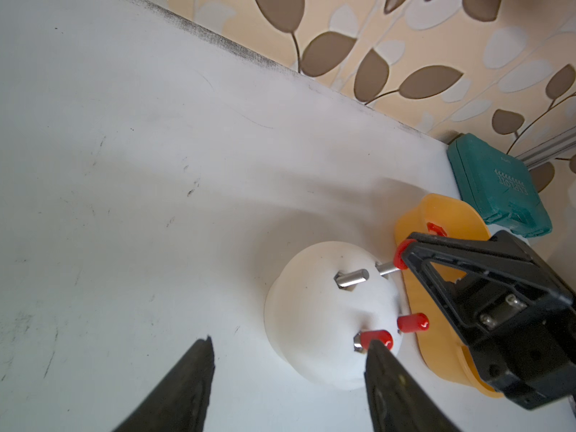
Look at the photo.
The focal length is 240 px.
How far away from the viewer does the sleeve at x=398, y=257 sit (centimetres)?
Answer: 18.8 centimetres.
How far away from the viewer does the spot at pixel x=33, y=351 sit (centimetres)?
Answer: 17.7 centimetres.
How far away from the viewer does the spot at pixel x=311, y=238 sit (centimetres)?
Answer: 31.8 centimetres.
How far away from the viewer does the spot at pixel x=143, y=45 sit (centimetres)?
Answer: 31.7 centimetres.
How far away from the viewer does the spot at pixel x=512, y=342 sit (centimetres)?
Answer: 16.2 centimetres.
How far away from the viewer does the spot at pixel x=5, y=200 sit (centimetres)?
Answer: 20.1 centimetres.
